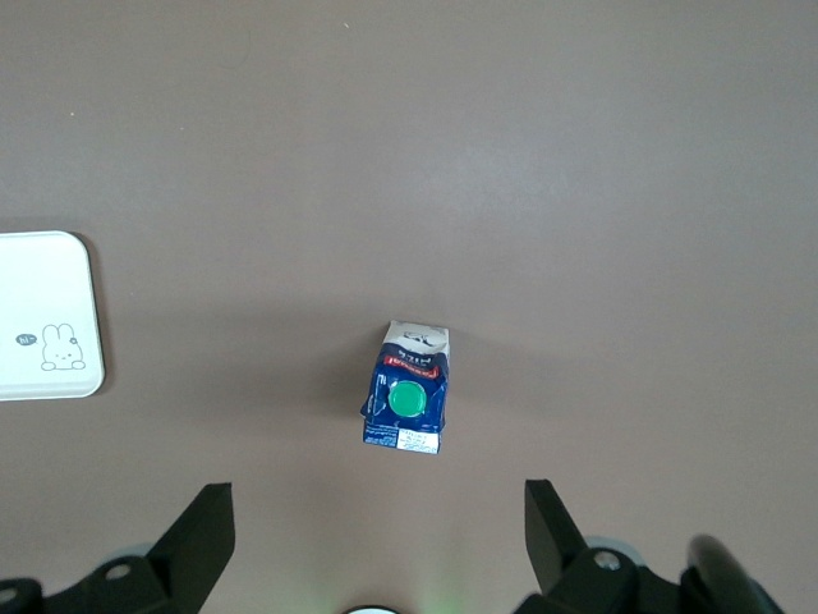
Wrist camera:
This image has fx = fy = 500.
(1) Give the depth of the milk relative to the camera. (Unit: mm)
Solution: 445
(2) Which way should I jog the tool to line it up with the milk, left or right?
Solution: right
